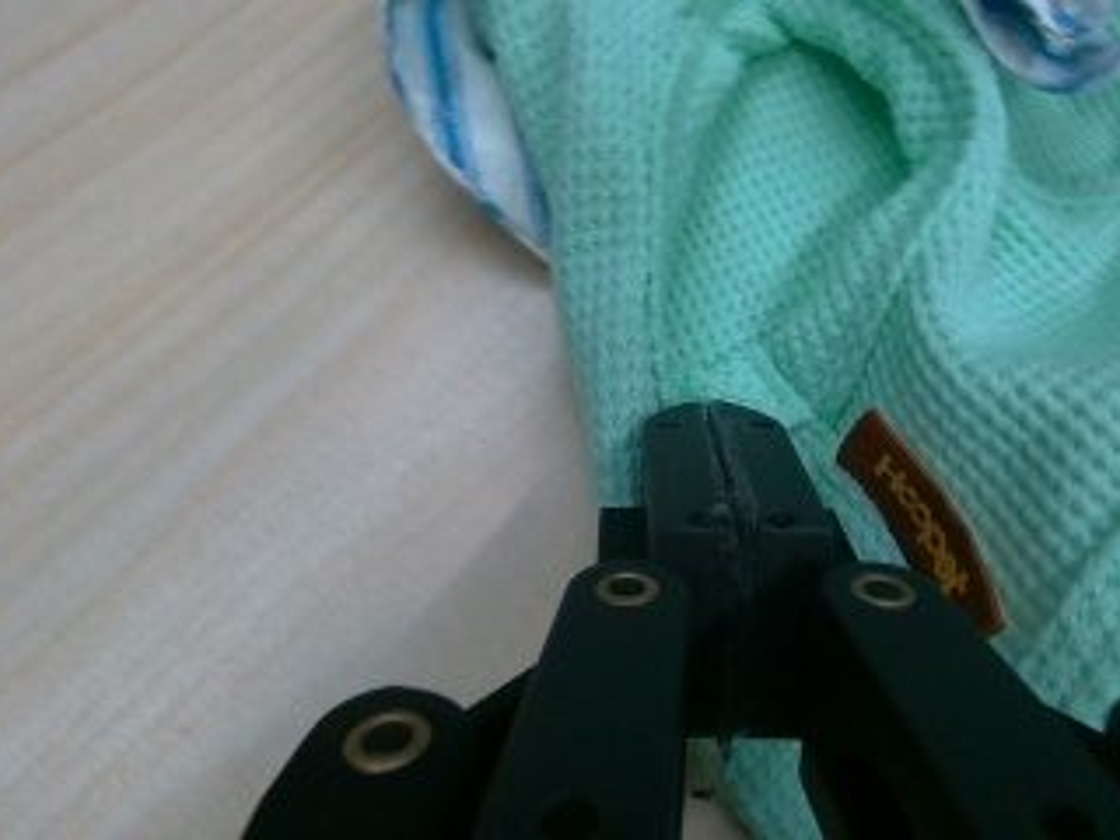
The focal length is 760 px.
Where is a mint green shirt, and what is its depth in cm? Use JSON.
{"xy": [1020, 299], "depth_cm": 10.8}
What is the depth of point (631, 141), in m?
0.106
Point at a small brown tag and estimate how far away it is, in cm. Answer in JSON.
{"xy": [922, 523], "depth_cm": 9.3}
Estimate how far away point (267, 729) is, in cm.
10.1
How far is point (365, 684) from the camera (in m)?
0.104
